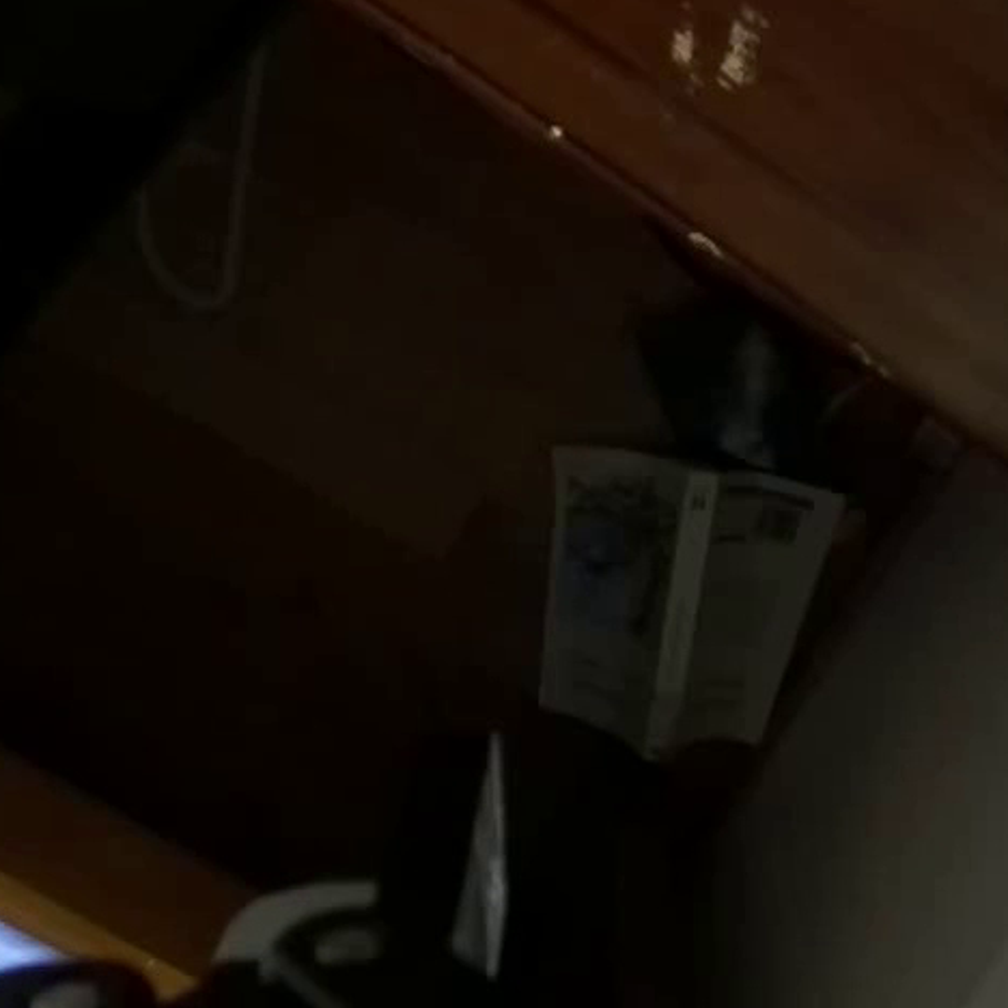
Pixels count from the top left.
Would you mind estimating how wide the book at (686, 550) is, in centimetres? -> Roughly 18 centimetres
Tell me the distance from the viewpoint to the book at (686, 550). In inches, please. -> Roughly 43 inches
